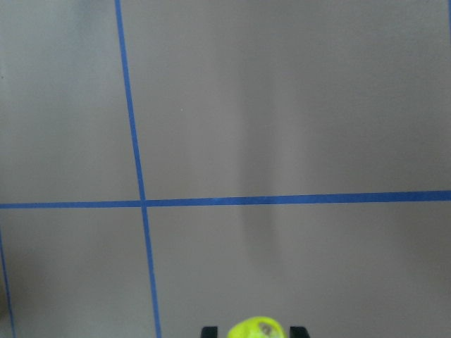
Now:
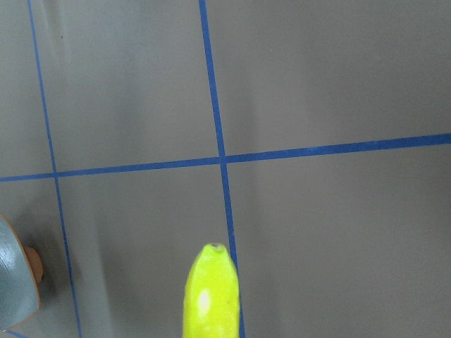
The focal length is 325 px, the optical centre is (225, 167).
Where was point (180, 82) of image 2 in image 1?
[106, 129]
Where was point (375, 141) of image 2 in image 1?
[265, 197]
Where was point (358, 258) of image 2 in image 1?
[255, 298]
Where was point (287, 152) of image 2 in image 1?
[196, 200]
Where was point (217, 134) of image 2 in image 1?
[138, 179]
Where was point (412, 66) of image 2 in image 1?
[292, 134]
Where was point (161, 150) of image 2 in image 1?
[90, 190]
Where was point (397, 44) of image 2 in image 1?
[280, 114]
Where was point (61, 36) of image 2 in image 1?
[1, 75]
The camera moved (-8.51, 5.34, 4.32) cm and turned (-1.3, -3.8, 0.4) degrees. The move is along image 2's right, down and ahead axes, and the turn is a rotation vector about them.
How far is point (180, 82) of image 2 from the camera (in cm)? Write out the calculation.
Match in image 1: (106, 129)
Lens distortion: small
With the camera's turn undone = (106, 129) rotated by (1.3, 3.8, -0.4) degrees = (129, 123)
Shift in x = 129 - 180 = -51 px
Pixels from centre = 129 - 225 = -96 px
Depth = (focal length * move right - pixels from centre * move ahead) / shift = (325 * (-8.51) - (-96) * 4.32) / (-51) = (-2765.75 - (-414.72)) / (-51) = -2351.03 / (-51) = 46.1 cm
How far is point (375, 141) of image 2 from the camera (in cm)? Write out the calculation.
Match in image 1: (265, 197)
Lens distortion: small
With the camera's turn undone = (265, 197) rotated by (1.3, 3.8, -0.4) degrees = (287, 189)
Shift in x = 287 - 375 = -88 px
Pixels from centre = 287 - 225 = 62 px
Depth = (focal length * move right - pixels from centre * move ahead) / shift = (325 * (-8.51) - 62 * 4.32) / (-88) = (-2765.75 - 267.84) / (-88) = -3033.59 / (-88) = 34.5 cm
